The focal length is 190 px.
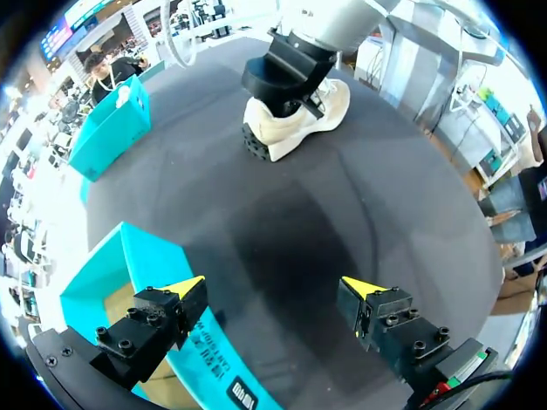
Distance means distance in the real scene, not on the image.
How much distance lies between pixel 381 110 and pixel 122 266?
26.78 inches

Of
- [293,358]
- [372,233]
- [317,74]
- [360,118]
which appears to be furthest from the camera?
[360,118]

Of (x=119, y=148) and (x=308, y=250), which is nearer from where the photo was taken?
(x=308, y=250)

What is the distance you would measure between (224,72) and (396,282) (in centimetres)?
79.1

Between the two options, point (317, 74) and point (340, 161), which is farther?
point (340, 161)

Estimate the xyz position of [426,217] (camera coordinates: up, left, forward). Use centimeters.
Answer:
(-2.2, -30.2, 27.2)

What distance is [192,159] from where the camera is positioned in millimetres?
374

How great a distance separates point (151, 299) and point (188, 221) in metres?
0.27

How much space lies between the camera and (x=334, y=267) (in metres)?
0.26

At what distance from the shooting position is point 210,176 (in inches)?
13.70

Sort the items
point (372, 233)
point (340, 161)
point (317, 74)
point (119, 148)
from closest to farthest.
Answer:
1. point (317, 74)
2. point (372, 233)
3. point (340, 161)
4. point (119, 148)

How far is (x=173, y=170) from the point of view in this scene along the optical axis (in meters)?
0.37

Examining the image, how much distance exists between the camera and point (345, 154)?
0.34 meters

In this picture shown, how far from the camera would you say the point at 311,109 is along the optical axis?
0.23 metres

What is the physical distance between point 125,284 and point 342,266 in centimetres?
42.1

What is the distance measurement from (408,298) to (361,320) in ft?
0.09

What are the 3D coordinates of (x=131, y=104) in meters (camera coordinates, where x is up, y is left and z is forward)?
(0.286, 0.396, 0.342)

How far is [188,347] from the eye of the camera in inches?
5.61

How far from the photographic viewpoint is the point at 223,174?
13.66 inches

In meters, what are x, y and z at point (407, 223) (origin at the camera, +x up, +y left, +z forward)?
(-0.033, -0.247, 0.273)

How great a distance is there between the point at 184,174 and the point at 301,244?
0.28 metres

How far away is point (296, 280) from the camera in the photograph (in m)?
0.26
